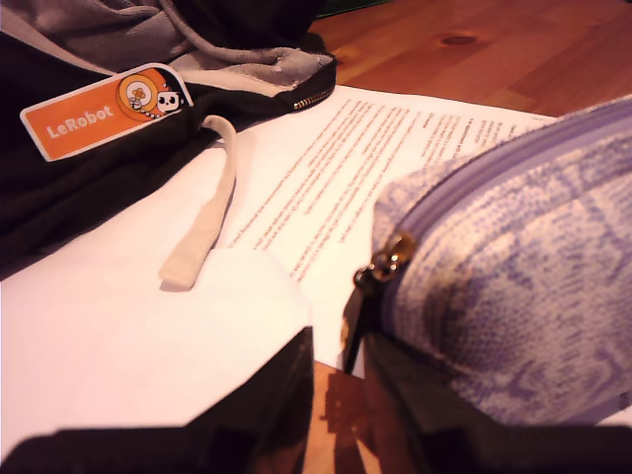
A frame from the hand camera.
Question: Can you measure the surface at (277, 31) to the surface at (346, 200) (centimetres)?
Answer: Looks like 16.6 cm.

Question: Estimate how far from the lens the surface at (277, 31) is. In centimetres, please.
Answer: The camera is 32.7 cm from the surface at (277, 31).

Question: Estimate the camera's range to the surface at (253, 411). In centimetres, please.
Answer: I'd estimate 8.5 cm.

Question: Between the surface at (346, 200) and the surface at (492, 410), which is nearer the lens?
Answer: The surface at (492, 410), by the look of it.

